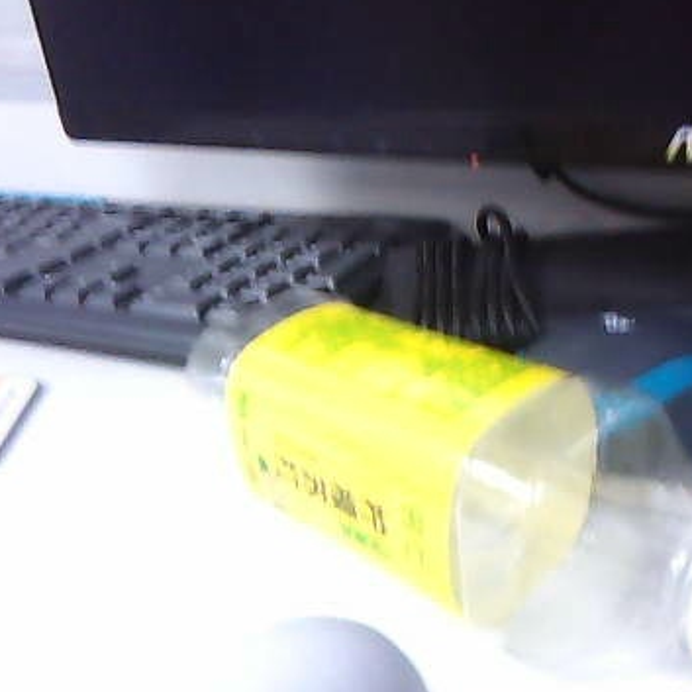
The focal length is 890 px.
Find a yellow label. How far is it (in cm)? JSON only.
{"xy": [363, 408], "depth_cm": 21.7}
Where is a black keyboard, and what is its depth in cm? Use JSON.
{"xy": [67, 271], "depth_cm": 40.1}
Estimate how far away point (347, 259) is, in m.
0.374
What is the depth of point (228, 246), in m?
0.408
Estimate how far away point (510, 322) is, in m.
0.320
